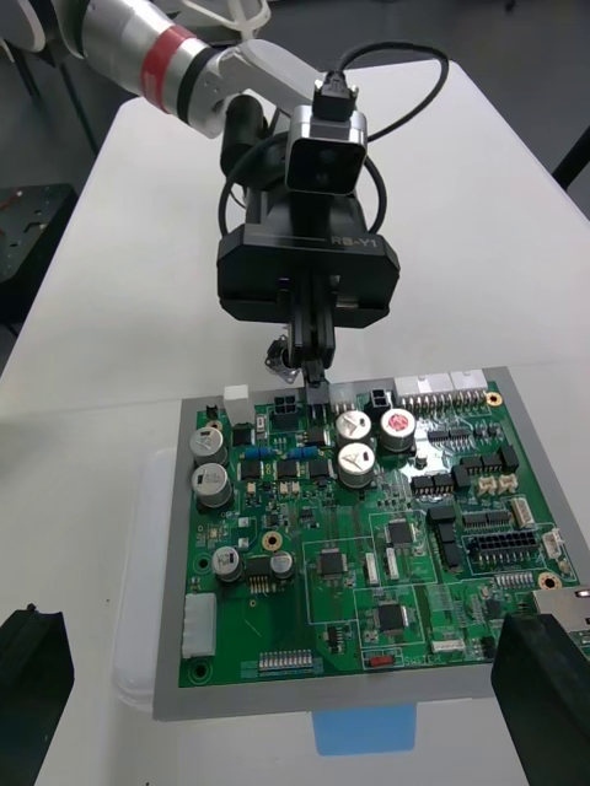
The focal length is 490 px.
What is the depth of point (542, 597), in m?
0.189
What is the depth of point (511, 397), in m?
0.266
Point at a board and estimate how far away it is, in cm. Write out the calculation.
Position in the image: (341, 596)
Edges: (188, 546), (552, 517)
Span in the image = √((552 - 188)² + (546 - 517)²) = 365 px
True span ≈ 17.1 cm
Depth = focal length · true span / span in the image = 490 · 17.1 / 365 = 23.0 cm
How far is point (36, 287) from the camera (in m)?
1.735
